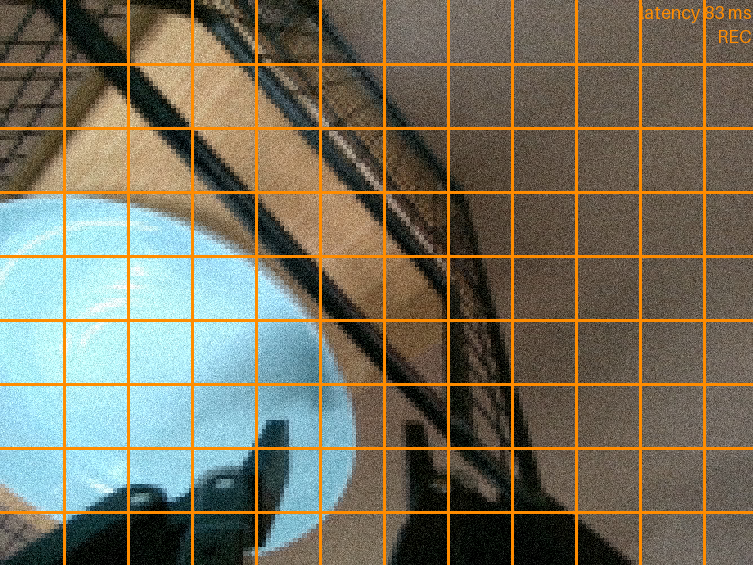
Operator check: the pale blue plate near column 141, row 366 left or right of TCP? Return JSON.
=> {"estimate": "left"}
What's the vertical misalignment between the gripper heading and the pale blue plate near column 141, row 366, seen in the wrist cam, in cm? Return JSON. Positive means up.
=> {"up_cm": 2.2}
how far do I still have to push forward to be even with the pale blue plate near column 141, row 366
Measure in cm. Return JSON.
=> {"estimate_cm": 3.1}
